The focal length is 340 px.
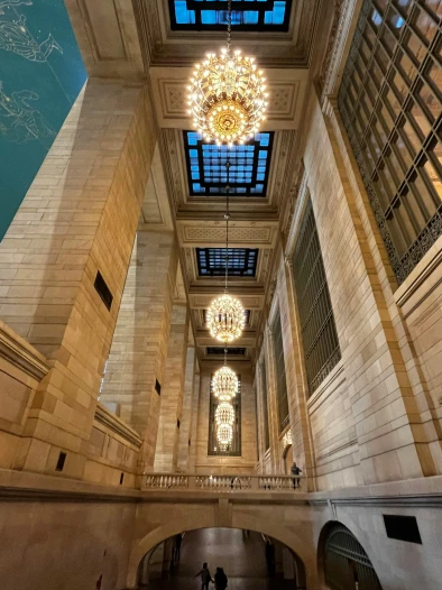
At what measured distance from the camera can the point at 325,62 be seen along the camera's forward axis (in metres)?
7.48

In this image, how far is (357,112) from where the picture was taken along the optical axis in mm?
6278

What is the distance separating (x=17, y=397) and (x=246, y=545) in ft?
58.5

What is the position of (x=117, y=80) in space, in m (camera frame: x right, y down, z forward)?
(-2.57, -5.36, 7.99)

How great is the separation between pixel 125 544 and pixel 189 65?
11163mm

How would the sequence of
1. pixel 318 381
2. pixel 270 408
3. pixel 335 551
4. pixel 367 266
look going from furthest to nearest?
1. pixel 270 408
2. pixel 318 381
3. pixel 335 551
4. pixel 367 266

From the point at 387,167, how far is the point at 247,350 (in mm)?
19609

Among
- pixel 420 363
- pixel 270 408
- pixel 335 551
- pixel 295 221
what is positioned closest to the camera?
pixel 420 363

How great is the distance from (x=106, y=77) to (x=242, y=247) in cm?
830

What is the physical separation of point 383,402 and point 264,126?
313 inches

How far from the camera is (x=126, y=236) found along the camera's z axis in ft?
24.0

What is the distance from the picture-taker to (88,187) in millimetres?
6299

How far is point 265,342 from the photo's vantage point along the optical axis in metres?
19.0

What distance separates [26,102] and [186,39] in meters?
7.31

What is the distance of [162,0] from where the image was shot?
24.8 ft

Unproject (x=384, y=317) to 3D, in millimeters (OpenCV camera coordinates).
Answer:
(2401, 306, 4981)

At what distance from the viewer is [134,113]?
7.44 m

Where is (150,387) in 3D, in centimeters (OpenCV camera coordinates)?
(-193, 249, 982)

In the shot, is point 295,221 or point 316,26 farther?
point 295,221

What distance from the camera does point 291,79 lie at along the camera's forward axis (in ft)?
28.0

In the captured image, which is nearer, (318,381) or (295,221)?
(318,381)

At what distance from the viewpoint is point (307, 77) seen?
8.46 m

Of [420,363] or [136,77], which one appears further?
[136,77]
